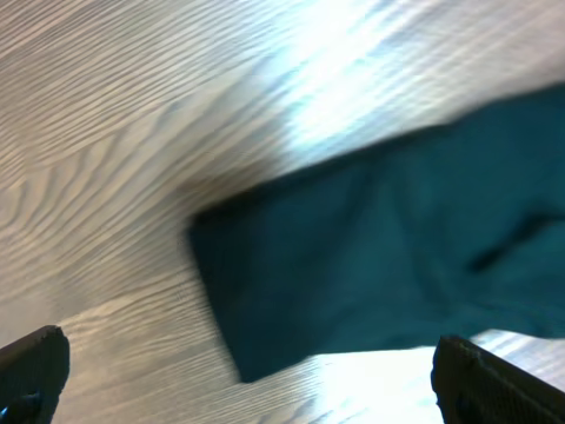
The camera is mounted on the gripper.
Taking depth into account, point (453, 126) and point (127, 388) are 359 mm apart.
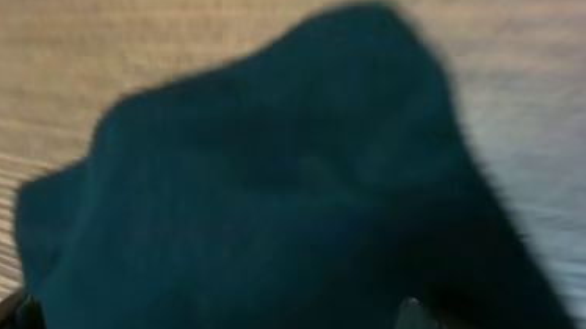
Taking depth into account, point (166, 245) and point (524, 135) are 108 mm apart.
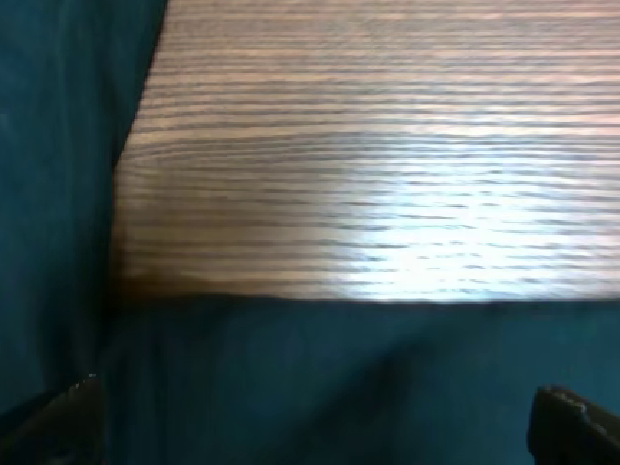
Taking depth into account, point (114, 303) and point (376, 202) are 96 mm apart.
